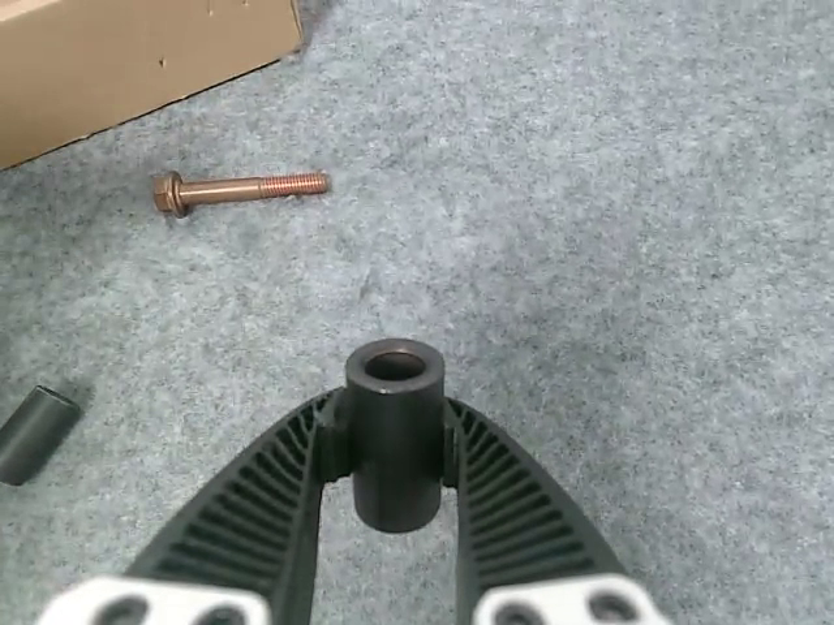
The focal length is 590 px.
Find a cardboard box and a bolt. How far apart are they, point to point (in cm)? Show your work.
Cardboard box: pixel (87, 65), depth ≈ 26.4 cm
Bolt: pixel (175, 195), depth ≈ 26.1 cm
Difference in the image plane ≈ 7.2 cm
Depth difference = 26.4 − 26.1 = 0.3 cm
Distance = √(difference in the image plane² + depth difference²) = √(7.2² + 0.3²) = 7.2 cm
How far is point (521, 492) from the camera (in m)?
0.10
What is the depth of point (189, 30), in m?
0.27
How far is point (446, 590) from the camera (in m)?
0.20
